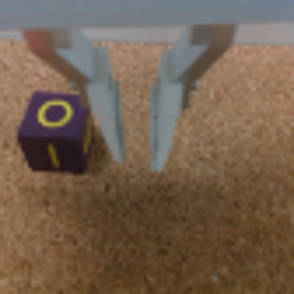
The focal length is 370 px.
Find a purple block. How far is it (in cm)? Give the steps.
Location: (54, 131)
Endpoints: (51, 168), (59, 95)
Apparent size = √((59 − 51)² + (168 − 95)²) = 73 px
Actual size ≈ 4.4 cm
Depth = focal length × actual size / apparent size = 370 × 4.4 / 73 = 22.3 cm
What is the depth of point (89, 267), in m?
0.192
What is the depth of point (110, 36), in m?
0.317
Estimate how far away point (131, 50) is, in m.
0.310
